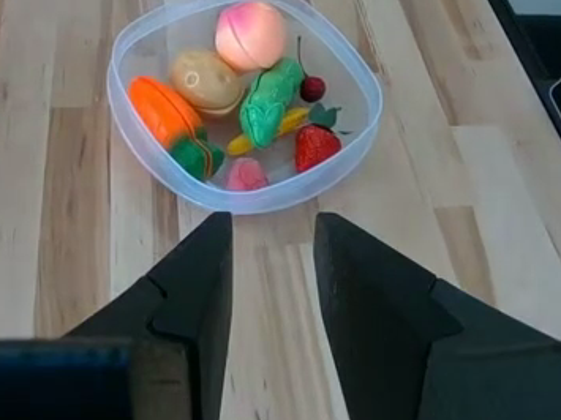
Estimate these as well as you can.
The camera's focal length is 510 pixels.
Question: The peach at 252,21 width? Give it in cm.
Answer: 4.7

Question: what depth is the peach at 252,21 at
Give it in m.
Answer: 0.338

